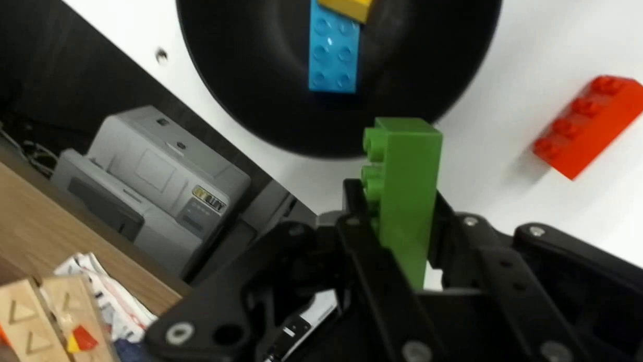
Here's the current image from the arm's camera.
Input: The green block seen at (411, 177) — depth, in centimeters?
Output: The camera is 14 cm from the green block seen at (411, 177).
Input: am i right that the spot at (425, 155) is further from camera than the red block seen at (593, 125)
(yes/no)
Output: no
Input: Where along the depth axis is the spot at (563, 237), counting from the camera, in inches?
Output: It's roughly 5 in from the lens.
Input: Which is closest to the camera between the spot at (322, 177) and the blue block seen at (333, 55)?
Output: The blue block seen at (333, 55), it seems.
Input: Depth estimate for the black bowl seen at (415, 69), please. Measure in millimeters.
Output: I'd estimate 245 mm.
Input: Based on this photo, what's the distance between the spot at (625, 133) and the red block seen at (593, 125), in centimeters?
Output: I'd say 5 cm.
